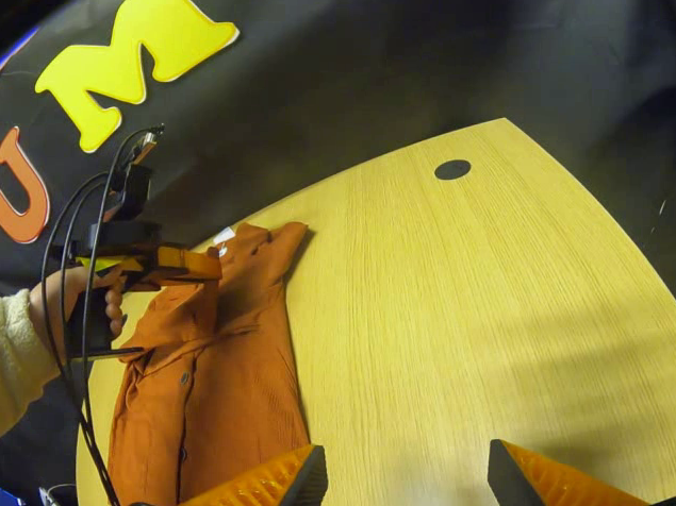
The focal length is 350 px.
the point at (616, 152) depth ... 45 centimetres
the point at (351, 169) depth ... 64 centimetres
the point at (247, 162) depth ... 60 centimetres
